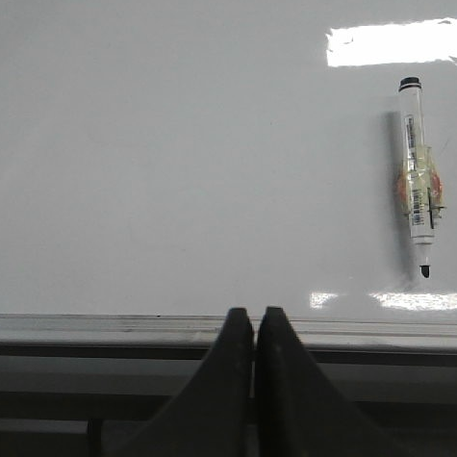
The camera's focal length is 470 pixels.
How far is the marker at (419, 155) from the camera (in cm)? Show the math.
Actual span ≈ 13.6 cm
Opposite edges: (416, 77), (426, 277)
Span in the image = √((426 − 416)² + (277 − 77)²) = 200 px
Depth = focal length × actual span / span in the image = 470 × 13.6 / 200 = 32.0 cm
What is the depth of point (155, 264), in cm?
33.1
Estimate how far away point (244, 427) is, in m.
0.072
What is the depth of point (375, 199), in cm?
33.7
